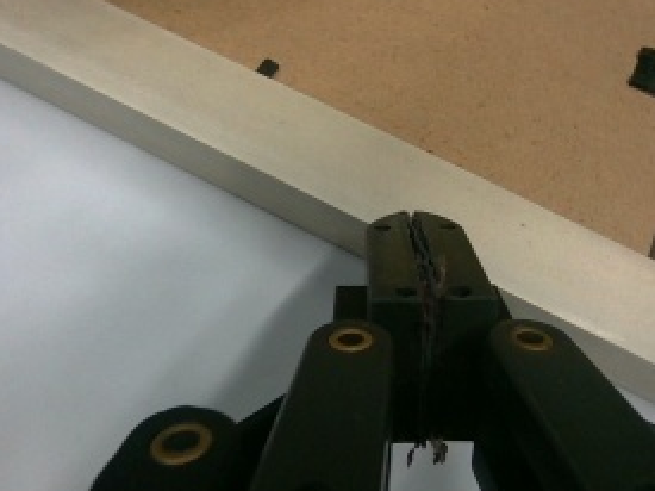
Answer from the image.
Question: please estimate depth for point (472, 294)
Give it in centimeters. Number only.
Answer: 7.7

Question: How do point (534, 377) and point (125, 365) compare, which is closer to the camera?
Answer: point (534, 377)

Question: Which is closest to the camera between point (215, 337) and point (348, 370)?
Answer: point (348, 370)

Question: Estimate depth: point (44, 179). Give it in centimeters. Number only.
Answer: 13.0

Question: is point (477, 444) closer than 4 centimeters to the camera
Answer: No.

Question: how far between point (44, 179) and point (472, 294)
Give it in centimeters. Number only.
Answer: 10.8

